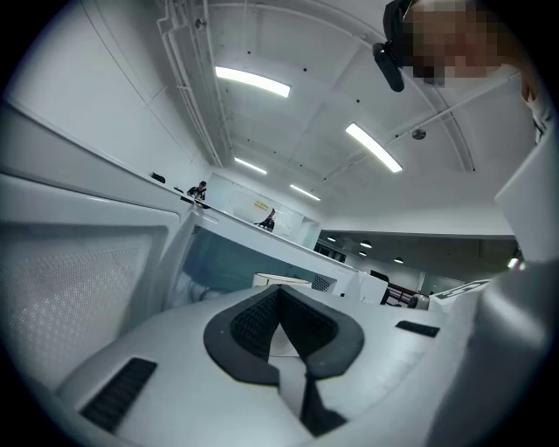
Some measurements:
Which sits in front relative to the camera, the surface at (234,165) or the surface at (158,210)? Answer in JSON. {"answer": "surface at (158,210)"}
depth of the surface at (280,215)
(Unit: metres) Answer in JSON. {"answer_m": 5.35}
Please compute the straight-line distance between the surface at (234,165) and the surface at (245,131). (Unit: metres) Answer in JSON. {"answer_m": 1.85}
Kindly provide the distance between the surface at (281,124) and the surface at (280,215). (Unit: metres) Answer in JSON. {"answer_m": 3.27}
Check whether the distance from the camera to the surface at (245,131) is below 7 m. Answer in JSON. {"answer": true}
